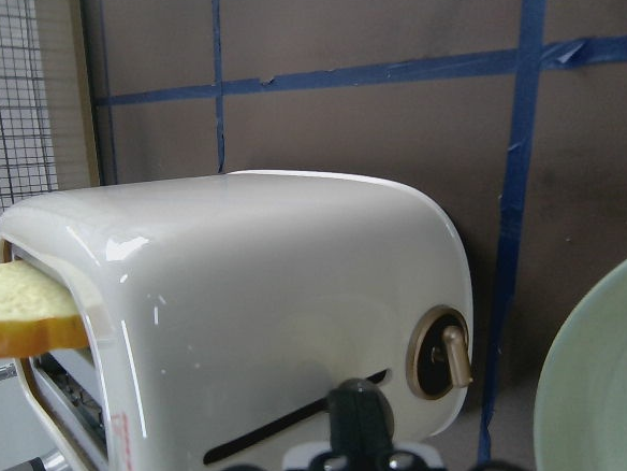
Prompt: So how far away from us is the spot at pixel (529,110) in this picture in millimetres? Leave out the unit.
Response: 205

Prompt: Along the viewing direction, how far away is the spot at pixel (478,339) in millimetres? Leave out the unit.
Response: 242

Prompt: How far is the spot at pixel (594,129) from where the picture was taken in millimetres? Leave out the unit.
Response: 187

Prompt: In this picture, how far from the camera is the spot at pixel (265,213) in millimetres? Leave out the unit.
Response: 185

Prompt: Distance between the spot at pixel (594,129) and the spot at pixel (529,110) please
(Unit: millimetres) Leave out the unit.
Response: 27

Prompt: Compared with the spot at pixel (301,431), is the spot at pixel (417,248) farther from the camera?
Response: Yes.

